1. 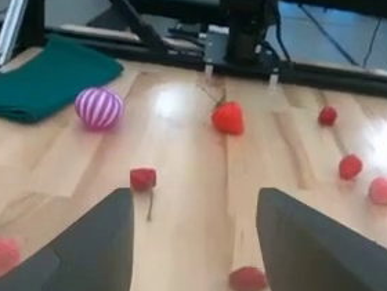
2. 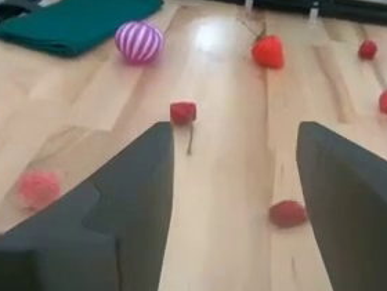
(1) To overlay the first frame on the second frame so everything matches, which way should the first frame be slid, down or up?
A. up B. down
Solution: A. up
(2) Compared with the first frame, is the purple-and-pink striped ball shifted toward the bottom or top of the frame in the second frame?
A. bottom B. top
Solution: B. top
